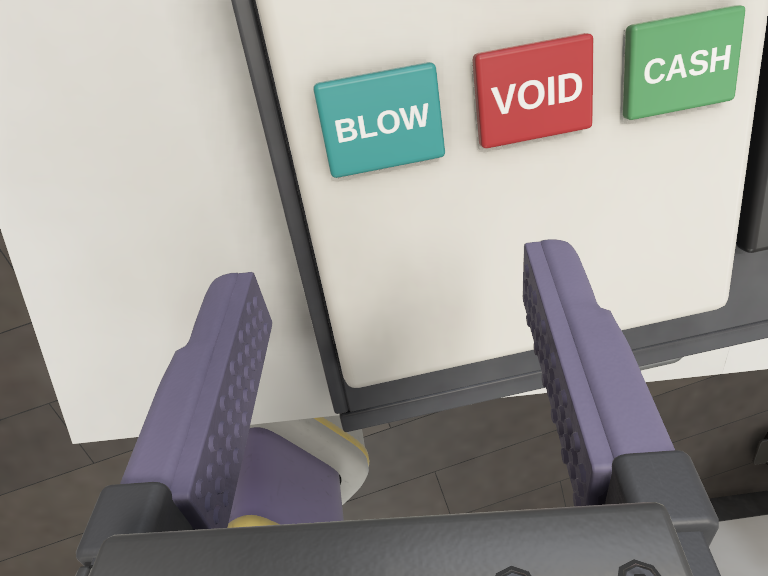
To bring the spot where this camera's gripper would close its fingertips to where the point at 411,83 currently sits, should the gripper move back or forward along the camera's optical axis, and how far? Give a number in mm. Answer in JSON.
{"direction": "forward", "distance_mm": 69}

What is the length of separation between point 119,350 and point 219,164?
5.67 inches

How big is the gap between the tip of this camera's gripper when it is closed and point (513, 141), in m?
0.111

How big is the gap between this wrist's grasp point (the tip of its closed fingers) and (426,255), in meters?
0.109

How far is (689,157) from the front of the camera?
0.773ft

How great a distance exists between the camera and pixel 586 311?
0.337 feet

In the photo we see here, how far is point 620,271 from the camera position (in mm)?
255

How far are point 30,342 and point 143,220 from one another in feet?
3.796

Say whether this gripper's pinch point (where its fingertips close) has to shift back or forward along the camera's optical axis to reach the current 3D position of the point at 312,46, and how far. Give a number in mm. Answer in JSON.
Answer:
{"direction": "forward", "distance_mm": 66}

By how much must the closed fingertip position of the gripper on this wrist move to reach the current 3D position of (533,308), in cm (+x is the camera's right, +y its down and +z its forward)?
(2.9, 0.5, -1.5)

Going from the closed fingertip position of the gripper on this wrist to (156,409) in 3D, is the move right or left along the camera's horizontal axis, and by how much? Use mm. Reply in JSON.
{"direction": "left", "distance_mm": 41}

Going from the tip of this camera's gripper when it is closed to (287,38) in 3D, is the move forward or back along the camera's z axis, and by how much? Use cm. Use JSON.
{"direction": "forward", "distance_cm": 6.4}

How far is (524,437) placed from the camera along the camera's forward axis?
162.6cm

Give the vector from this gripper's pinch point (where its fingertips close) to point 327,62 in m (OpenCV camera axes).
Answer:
(-0.021, -0.078, 0.069)

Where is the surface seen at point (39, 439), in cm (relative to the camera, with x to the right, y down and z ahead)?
(-84.6, 37.2, 139.3)

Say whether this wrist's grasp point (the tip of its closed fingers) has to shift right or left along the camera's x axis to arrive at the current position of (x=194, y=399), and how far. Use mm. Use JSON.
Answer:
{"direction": "left", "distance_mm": 35}

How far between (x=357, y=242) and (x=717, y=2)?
0.161 m

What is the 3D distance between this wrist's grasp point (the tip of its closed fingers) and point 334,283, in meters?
0.109

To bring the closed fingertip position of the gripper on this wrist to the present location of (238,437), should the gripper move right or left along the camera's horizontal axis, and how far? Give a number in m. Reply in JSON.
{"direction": "left", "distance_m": 0.029}

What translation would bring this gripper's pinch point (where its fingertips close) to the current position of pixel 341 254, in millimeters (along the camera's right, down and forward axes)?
(-19, -13, 101)
